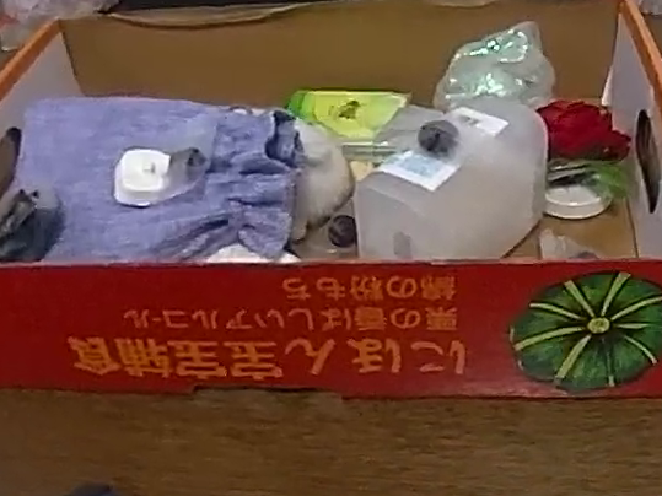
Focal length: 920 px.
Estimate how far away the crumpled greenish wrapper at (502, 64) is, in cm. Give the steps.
Physical size ≈ 5.3 cm
Edges: (449, 64), (552, 65)
Size in the image = sqrt((552 - 449)^2 + (65 - 64)^2) = 103 px
Depth = focal length * physical size / size in the image = 920 * 5.3 / 103 = 47.3 cm
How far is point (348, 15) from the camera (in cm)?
48.3
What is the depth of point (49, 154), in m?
0.391
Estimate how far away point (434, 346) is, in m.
0.332
